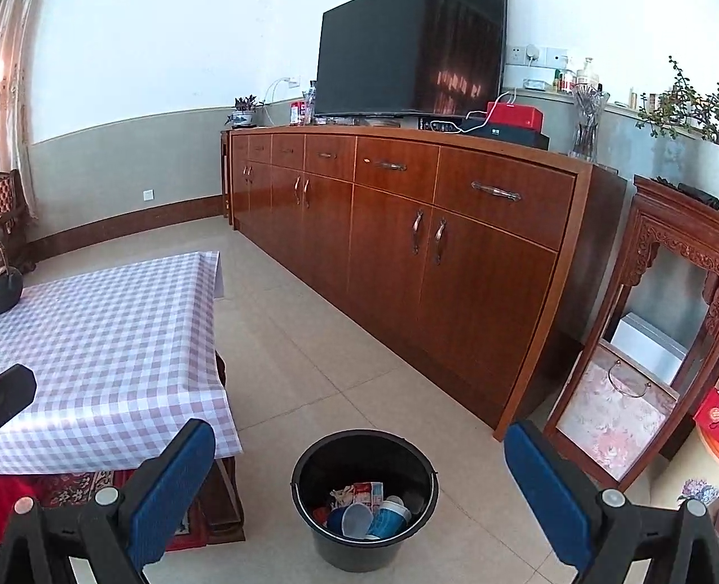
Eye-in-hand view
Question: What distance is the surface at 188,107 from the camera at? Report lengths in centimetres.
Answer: 232.8 cm.

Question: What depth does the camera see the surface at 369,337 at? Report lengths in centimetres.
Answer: 132.8 cm.

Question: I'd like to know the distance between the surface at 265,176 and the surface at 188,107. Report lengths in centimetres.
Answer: 136.1 cm.

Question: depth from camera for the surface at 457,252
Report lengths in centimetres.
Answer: 89.5 cm.

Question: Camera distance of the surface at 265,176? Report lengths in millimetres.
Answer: 1818 mm.

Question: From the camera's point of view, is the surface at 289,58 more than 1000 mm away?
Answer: Yes.

